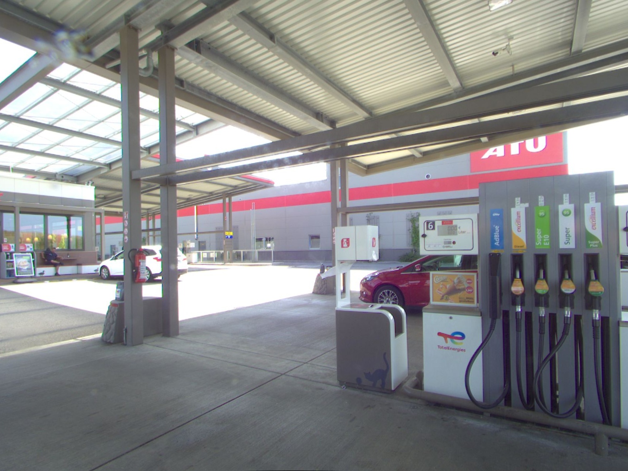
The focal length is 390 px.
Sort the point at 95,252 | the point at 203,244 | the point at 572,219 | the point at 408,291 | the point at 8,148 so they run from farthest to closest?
1. the point at 203,244
2. the point at 95,252
3. the point at 8,148
4. the point at 408,291
5. the point at 572,219

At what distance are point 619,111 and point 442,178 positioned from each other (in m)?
27.4

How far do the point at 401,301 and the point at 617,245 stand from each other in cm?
542

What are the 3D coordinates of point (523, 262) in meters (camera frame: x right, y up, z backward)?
(1.79, -0.22, -3.42)

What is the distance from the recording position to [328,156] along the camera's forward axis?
4.78 m

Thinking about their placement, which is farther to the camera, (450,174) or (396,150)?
(450,174)

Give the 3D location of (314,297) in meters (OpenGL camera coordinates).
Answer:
(-0.01, -1.73, -11.10)

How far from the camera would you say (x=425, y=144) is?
4.23m

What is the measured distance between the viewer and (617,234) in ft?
9.92

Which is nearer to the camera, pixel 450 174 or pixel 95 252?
pixel 95 252

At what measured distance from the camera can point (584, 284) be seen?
3120 millimetres

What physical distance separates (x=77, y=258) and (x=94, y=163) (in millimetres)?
4934

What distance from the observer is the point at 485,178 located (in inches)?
1114

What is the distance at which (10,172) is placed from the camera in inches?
649

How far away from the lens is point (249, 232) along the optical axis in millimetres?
38877

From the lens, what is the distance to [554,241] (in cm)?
323

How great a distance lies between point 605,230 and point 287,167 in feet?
11.4

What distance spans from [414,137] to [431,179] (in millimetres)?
27104

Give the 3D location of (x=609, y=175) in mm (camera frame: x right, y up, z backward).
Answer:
(2223, 435, -3054)

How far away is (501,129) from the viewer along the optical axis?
12.7 ft

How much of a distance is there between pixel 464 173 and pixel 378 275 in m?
23.1

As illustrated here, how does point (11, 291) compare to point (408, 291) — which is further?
point (11, 291)

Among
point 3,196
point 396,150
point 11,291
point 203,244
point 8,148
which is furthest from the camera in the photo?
point 203,244
